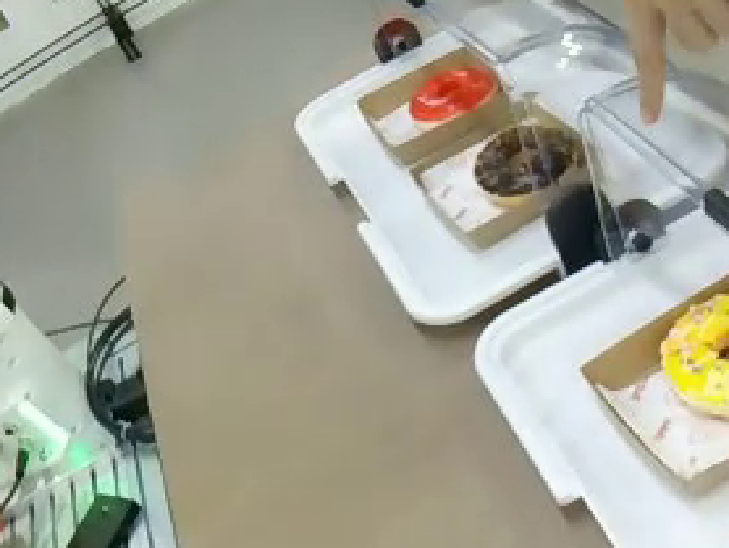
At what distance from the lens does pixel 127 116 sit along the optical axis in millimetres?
3502

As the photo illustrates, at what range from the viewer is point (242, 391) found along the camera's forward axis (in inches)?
32.36

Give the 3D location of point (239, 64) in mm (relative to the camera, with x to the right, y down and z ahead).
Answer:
(-454, -773, 3412)

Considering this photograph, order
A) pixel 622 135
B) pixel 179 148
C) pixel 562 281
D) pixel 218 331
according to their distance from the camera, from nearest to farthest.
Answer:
pixel 622 135 → pixel 562 281 → pixel 218 331 → pixel 179 148

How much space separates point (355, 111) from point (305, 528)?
0.537 meters

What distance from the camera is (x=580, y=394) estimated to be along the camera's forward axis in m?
0.656

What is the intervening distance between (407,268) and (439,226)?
7.2 cm

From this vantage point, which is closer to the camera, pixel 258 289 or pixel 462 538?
pixel 462 538

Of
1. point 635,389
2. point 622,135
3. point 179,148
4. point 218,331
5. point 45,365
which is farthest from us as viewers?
point 179,148

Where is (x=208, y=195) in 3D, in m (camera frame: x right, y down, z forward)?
(-0.182, -0.093, 1.098)

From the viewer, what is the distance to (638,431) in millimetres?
604

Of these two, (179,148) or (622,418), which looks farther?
(179,148)

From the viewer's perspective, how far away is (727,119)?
1.787 feet

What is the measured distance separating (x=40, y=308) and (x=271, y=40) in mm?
1346

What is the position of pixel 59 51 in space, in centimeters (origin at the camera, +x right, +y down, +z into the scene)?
(-139.2, -103.9, 413.4)

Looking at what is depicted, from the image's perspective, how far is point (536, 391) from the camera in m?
0.675

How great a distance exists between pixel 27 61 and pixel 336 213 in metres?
3.613

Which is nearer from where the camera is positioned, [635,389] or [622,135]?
[622,135]

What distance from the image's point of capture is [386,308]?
2.689ft

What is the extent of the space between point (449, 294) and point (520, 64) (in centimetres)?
20.9

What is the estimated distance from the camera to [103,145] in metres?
3.390

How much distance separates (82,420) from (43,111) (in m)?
3.173

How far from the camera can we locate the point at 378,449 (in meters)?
0.707
